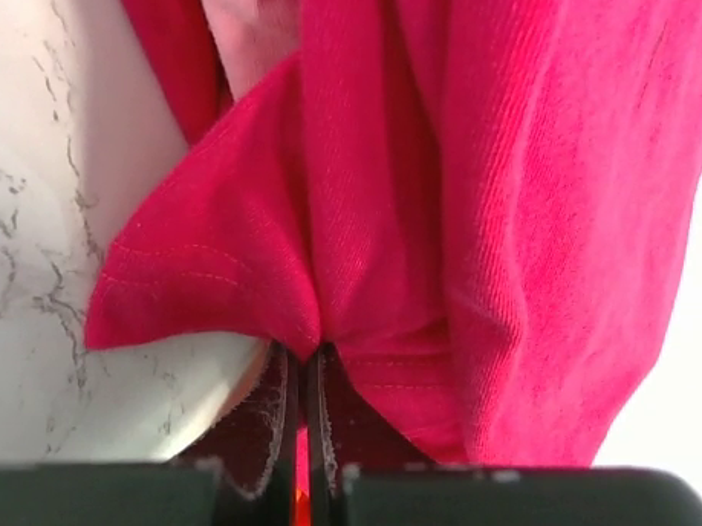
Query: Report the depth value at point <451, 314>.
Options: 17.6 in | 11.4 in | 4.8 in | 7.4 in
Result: 4.8 in
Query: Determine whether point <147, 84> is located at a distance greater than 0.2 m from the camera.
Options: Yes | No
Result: No
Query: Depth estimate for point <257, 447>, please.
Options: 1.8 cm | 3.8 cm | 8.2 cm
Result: 8.2 cm
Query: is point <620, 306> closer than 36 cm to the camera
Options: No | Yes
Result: Yes
